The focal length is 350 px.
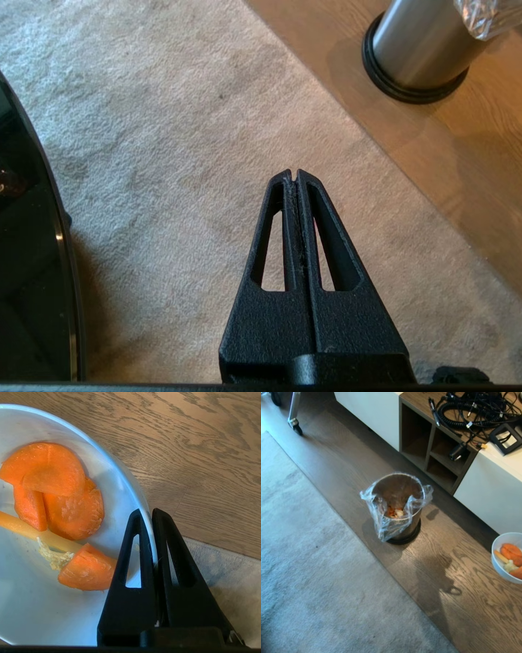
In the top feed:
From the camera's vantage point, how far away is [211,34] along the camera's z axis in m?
0.811

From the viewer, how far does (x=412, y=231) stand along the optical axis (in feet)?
2.333

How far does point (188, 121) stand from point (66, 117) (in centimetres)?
26.4

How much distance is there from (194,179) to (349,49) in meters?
0.455

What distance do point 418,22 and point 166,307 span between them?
0.694m

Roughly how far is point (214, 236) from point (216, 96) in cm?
30.4

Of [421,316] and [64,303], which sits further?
[421,316]

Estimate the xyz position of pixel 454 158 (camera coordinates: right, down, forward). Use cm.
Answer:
(41.0, -8.0, 75.2)

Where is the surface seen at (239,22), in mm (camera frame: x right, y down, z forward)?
(-49, -396, 819)

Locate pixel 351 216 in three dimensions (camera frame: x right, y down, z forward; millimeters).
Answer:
(183, 42, 719)

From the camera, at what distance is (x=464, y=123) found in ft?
2.526

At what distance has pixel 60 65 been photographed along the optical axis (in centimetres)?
79.4

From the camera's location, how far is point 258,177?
2.422 ft

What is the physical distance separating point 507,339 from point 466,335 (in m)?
0.082

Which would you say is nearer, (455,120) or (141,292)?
(141,292)

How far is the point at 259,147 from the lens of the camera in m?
0.752

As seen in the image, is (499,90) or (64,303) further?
(499,90)

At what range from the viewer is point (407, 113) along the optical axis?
775 mm

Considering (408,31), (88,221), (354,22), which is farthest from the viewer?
(354,22)

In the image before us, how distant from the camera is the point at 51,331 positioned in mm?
244

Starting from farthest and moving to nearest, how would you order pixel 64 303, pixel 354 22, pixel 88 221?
pixel 354 22, pixel 88 221, pixel 64 303

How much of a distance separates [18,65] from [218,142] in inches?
19.10

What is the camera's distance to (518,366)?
659 millimetres
